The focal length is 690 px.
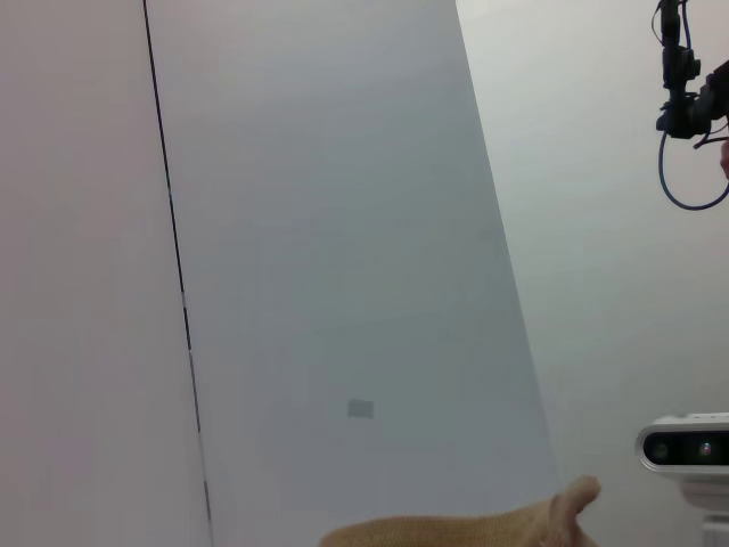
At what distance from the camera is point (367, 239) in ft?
2.88

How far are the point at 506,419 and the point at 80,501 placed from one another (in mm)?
480

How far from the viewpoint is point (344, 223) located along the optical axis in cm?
88.3

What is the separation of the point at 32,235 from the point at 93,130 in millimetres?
174

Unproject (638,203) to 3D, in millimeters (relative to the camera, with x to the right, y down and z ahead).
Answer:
(637, -166, 1584)

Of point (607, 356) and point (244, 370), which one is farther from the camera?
point (607, 356)

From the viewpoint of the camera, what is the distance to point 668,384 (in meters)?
1.52

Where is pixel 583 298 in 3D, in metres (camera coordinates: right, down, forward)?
(0.529, 0.050, 1.628)

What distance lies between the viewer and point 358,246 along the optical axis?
0.88 metres

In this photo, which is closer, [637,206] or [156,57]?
[156,57]

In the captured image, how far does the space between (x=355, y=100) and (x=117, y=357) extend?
1.415ft

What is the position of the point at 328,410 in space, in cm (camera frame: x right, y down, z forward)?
(-3.5, 16.6, 85.9)

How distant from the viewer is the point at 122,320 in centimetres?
75.6

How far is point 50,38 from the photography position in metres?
0.71

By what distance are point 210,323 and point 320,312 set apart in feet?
0.46

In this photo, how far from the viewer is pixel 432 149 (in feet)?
2.90

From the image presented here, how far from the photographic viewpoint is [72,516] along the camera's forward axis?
24.76 inches

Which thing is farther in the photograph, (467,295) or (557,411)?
(557,411)

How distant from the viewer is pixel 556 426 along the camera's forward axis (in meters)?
1.64

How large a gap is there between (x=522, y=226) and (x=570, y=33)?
0.48 meters

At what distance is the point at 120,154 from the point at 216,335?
0.25 m
